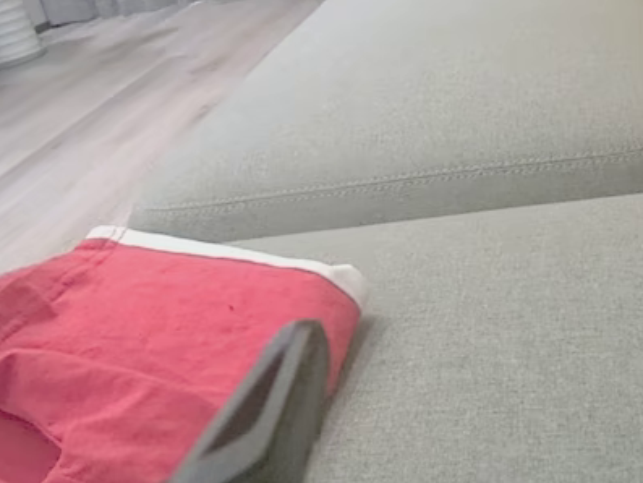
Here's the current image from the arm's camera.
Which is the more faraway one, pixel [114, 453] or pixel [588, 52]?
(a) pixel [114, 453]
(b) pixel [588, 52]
b
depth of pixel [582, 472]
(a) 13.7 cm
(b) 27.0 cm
b
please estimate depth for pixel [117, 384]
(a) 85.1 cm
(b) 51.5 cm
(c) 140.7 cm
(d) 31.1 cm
d
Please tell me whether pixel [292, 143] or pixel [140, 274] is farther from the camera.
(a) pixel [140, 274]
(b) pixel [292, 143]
b
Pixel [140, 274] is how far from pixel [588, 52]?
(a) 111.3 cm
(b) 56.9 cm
b
